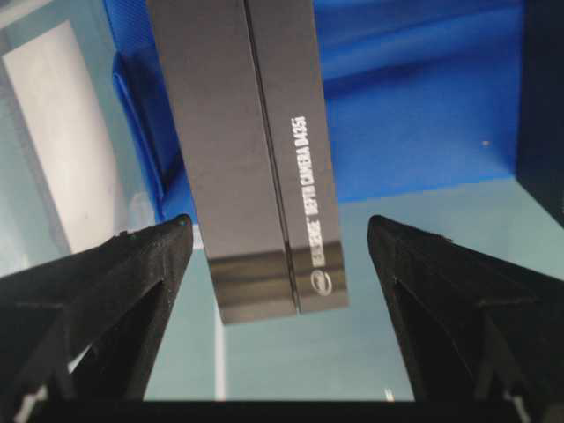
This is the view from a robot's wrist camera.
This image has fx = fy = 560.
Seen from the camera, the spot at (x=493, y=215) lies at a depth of 288 mm.
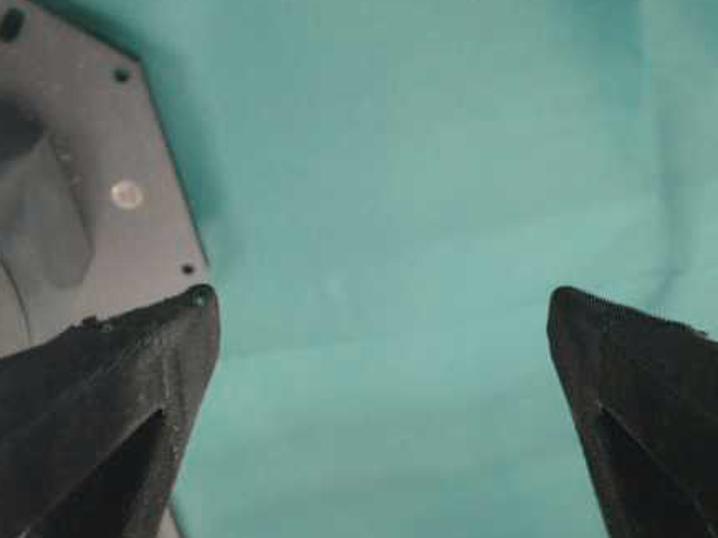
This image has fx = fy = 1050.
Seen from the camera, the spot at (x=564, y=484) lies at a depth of 501 mm.
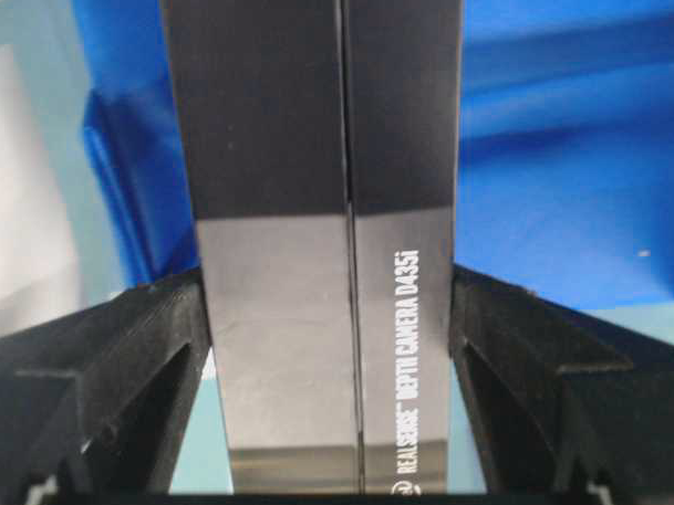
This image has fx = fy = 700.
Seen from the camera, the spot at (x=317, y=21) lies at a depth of 119 mm.
